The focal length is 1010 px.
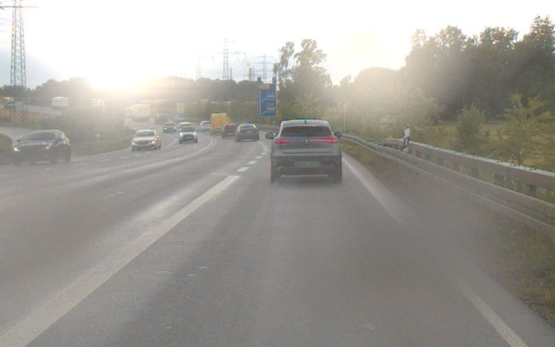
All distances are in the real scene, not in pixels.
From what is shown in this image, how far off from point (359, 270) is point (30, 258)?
3.65m

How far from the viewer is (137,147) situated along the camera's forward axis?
75696 mm

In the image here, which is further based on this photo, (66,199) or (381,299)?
(66,199)

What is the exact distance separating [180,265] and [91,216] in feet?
21.0

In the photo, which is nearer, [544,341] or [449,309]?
[544,341]

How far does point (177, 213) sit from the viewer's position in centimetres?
1677

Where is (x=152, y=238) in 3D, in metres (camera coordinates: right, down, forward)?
(-1.58, 0.78, 13.03)

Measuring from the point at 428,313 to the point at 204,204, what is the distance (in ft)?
35.4

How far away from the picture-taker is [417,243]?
1251 cm

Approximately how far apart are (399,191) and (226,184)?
4678mm

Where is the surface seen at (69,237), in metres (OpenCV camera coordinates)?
(-2.71, 0.79, 13.40)

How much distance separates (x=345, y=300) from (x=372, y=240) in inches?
174

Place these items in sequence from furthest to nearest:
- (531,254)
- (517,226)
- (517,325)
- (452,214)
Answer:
(452,214) → (517,226) → (531,254) → (517,325)

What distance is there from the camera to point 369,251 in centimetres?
1175

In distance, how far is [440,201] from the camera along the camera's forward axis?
18.3 m

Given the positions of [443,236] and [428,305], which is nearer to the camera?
[428,305]

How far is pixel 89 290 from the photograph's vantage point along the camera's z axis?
9.09m

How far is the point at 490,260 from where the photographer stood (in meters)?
11.2

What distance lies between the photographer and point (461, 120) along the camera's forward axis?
62543 millimetres

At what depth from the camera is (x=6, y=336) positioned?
714 centimetres

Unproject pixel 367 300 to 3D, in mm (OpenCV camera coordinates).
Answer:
(763, 1024, 8644)

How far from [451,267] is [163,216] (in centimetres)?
714

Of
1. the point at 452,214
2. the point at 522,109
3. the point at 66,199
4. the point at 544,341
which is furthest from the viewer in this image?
the point at 522,109
